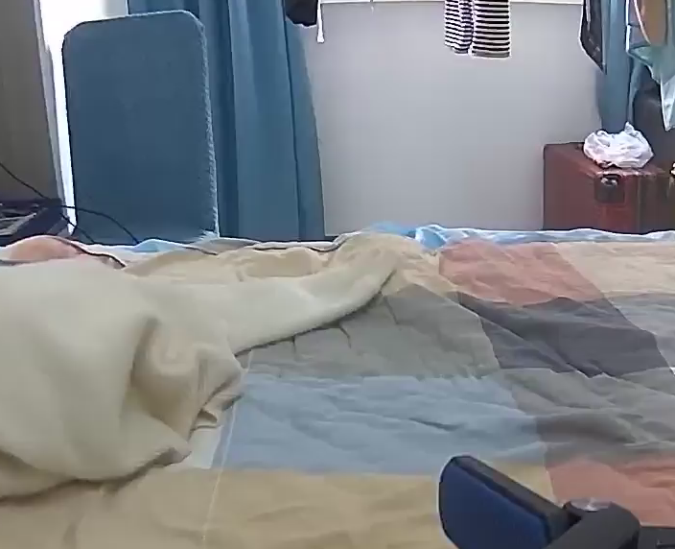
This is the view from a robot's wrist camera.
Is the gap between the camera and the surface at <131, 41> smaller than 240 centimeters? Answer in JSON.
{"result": true}
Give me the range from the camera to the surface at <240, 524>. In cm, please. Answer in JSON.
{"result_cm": 49.2}
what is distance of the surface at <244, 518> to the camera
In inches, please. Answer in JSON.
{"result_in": 19.6}
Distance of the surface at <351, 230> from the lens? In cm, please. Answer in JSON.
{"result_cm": 268.7}
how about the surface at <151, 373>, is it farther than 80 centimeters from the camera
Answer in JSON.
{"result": false}
